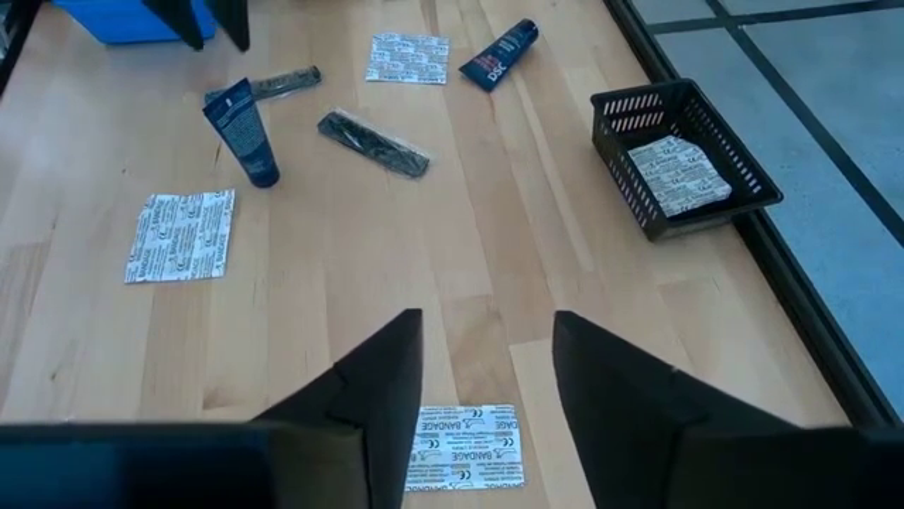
Input: Suppose you stand behind the camera facing the same way. Which shoulder, left or right, is the tube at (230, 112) farther from?
Output: right
Input: Which image direction, right or left, takes a centred tool toward the black basket at (641, 113)?
Output: right
Input: Which way should the camera turn, left or right, for the tube to leave the frame before whatever is at the centre of the current view does?
Output: right
